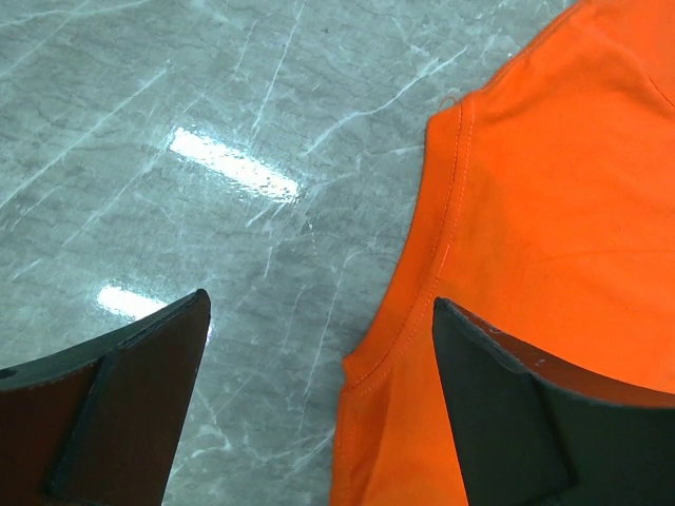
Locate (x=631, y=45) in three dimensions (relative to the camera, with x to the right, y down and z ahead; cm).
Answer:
(20.6, -14.7, 28.5)

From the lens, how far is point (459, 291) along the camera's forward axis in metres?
0.275

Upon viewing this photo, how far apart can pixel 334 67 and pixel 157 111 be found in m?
0.110

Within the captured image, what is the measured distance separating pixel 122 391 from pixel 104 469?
0.051 feet

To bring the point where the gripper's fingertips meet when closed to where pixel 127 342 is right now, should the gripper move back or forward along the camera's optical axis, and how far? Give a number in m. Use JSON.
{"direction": "back", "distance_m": 0.053}

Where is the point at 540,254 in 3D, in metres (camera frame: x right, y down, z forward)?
(0.142, -0.001, 0.286)

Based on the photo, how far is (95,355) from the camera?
0.288ft

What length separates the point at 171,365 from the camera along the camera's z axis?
11.6 cm

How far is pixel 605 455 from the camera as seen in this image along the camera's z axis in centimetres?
5.5

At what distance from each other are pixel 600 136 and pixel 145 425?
0.325m

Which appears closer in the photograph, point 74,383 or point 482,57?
point 74,383

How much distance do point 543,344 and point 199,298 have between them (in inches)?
9.81

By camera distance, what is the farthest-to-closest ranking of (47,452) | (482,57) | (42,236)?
(482,57) → (42,236) → (47,452)

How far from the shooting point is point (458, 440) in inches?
4.68

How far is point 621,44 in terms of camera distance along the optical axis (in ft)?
0.918

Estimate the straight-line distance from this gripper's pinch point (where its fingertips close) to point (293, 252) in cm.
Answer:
11.4

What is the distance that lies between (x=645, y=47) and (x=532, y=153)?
0.374ft

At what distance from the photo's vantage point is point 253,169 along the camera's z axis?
252mm

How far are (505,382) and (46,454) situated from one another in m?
0.086

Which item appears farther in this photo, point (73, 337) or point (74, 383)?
point (73, 337)

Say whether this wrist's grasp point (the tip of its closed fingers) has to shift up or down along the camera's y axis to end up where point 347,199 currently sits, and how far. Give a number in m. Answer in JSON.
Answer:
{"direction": "up", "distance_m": 0.053}

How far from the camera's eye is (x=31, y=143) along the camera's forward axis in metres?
0.230

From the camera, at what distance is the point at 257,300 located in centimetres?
25.7

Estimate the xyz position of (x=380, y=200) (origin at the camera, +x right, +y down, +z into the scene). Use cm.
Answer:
(2.9, -3.6, 26.7)

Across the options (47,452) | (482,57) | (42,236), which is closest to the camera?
(47,452)

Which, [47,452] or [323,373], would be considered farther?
[323,373]

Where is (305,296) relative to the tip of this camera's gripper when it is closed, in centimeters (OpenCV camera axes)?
(-1.4, 0.8, 11.3)
